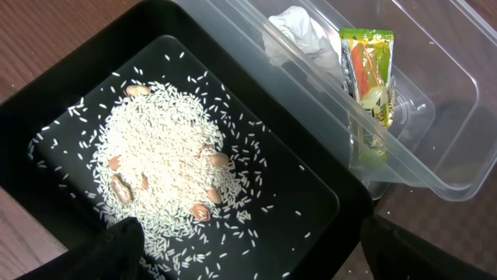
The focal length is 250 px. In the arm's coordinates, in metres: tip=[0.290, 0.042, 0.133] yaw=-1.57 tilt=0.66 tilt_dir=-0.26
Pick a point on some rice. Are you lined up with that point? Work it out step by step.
Rice: at (162, 171)
Spot straight below the gripper: (218, 204)
Offset right in the picture ≈ -0.050 m
Offset up in the picture ≈ 0.027 m
Picture right, in the arm's axes = (cos(yaw), sin(yaw)) = (cos(-1.57), sin(-1.57)) = (0.001, -1.000)
Picture up, in the arm's axes = (-sin(yaw), cos(yaw)) = (1.000, 0.001)
Move = offset right × picture right + offset up × picture up = -0.050 × (0.001, -1.000) + 0.027 × (1.000, 0.001) = (0.027, 0.050) m
Goal = tip + move = (0.290, 0.042) + (0.027, 0.050) = (0.317, 0.092) m
Distance to move = √(0.027² + 0.050²) = 0.057 m
Lined up (within 0.02 m)? 0.057 ≥ 0.02, so no
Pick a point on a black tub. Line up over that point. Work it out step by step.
Black tub: at (315, 206)
Spot straight below the gripper: (218, 204)
Offset right in the picture ≈ 0.094 m
Offset up in the picture ≈ -0.003 m
Picture right, in the arm's axes = (cos(yaw), sin(yaw)) = (cos(-1.57), sin(-1.57)) = (0.001, -1.000)
Picture up, in the arm's axes = (-sin(yaw), cos(yaw)) = (1.000, 0.001)
Move = offset right × picture right + offset up × picture up = 0.094 × (0.001, -1.000) + (-0.003) × (1.000, 0.001) = (-0.003, -0.094) m
Goal = tip + move = (0.290, 0.042) + (-0.003, -0.094) = (0.287, -0.052) m
Distance to move = √((-0.003)² + (-0.094)²) = 0.094 m
Lined up before the move (within 0.02 m)? 0.094 ≥ 0.02, so no
